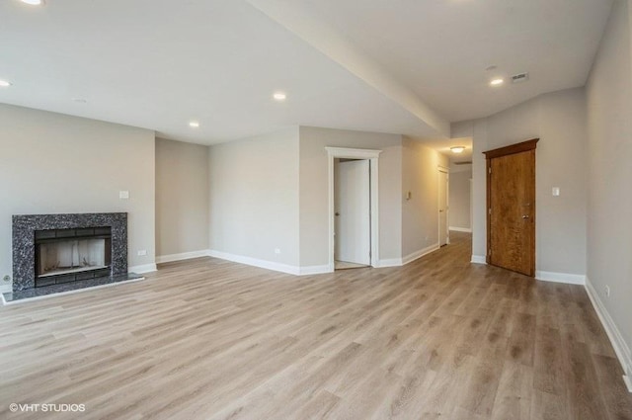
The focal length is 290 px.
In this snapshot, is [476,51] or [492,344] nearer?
[492,344]

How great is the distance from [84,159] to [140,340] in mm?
3600

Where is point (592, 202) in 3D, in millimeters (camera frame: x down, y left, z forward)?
(-102, -3573, 3781)

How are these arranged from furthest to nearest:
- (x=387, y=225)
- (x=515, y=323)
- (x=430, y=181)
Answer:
1. (x=430, y=181)
2. (x=387, y=225)
3. (x=515, y=323)

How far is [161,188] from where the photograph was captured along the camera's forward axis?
634cm

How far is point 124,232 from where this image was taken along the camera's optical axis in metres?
5.16

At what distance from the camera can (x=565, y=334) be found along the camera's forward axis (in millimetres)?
2844

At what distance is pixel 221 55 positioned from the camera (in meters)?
2.70

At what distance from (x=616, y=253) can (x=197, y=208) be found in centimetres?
705

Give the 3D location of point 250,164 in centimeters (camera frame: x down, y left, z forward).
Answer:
(-94, 136, 608)

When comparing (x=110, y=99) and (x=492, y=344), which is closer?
(x=492, y=344)

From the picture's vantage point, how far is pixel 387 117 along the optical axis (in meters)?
4.58

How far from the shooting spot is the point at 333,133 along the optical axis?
5.39 metres

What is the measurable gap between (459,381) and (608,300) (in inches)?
83.5

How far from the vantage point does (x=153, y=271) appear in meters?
5.52

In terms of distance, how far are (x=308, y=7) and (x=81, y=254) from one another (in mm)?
5276

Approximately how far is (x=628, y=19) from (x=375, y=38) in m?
1.87

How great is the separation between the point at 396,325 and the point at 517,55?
3314 millimetres

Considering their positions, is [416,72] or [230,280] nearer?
[416,72]

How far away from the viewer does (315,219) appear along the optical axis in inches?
209

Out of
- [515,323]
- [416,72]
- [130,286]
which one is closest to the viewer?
[515,323]

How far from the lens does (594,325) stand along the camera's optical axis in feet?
9.94

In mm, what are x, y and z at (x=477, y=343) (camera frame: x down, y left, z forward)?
(1217, -1474, 2676)
